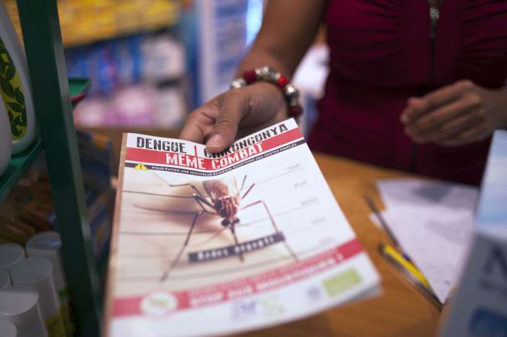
What is the true 3D distance from the stack of leaflets at <228, 238> to the pen at <408, 273>, in meters?
0.304 m
What is the true 3D distance from the spot at pixel <122, 276> to the spot at pixel <191, 227>, in meters?
0.082 m
What is the true 3D distance from the spot at pixel <378, 98> to the spot at pixel <406, 6>, in meters?
0.166 m
is the spot at pixel <191, 227> nearer to camera compared to the pen at <408, 273>
Return a boolean.
true
